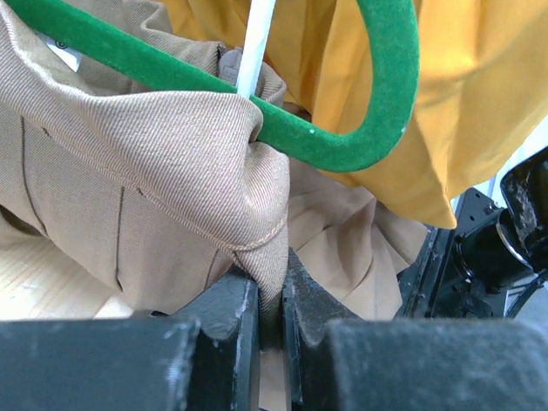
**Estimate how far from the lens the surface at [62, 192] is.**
roughly 151 mm

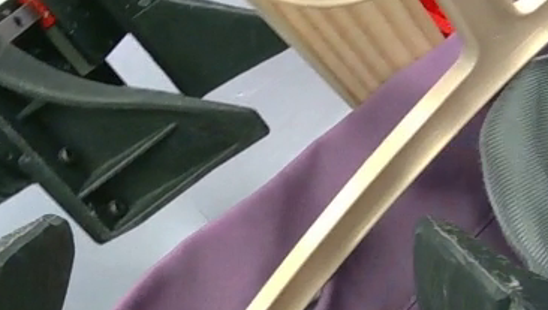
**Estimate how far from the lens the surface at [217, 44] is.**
roughly 341 mm

